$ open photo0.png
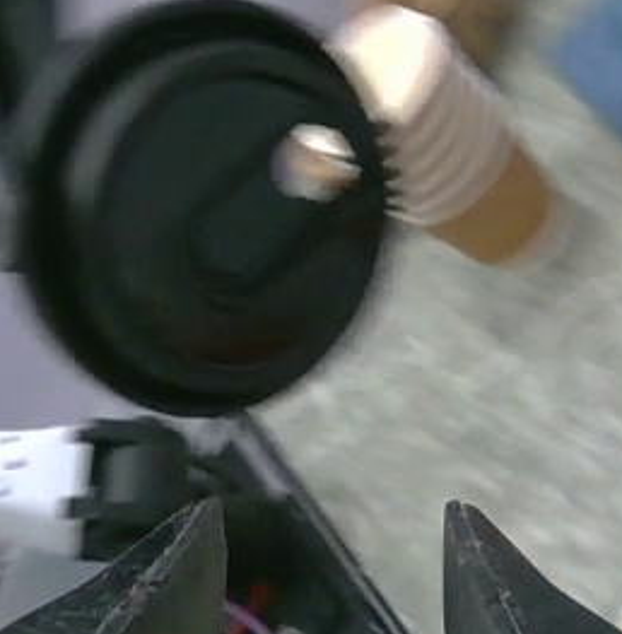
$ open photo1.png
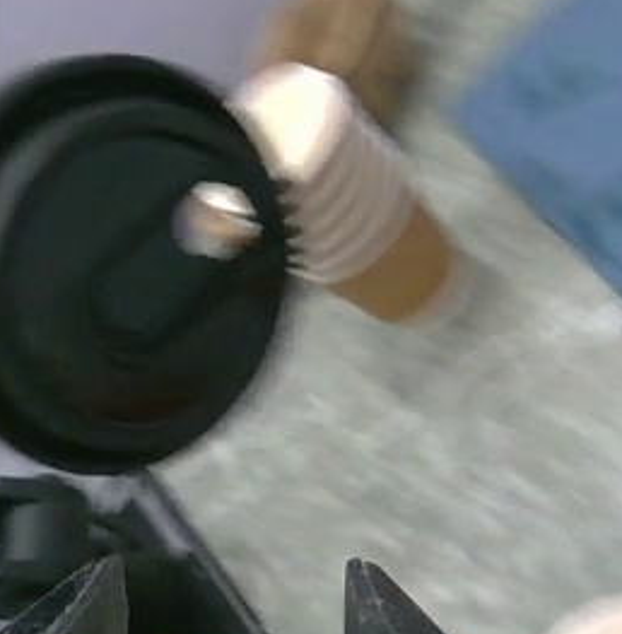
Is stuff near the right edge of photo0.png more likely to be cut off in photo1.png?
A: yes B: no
B
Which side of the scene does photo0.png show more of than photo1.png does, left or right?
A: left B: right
A
